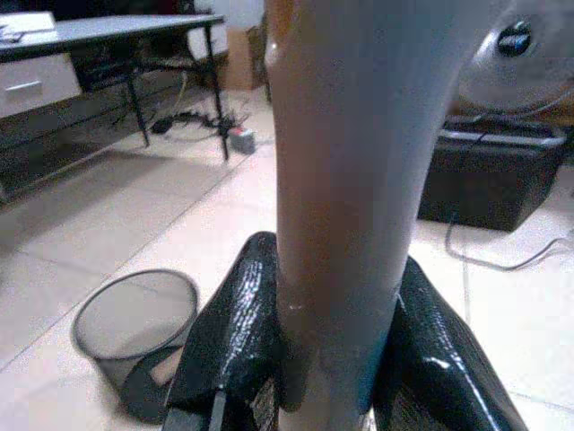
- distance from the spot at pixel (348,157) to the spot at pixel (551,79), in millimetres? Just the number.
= 1263
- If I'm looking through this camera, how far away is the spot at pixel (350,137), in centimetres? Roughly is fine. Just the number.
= 5
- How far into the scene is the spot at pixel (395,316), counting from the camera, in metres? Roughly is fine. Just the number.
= 0.06
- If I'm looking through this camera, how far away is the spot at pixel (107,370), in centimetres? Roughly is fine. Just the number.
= 70
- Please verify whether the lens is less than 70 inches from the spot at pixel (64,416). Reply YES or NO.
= YES
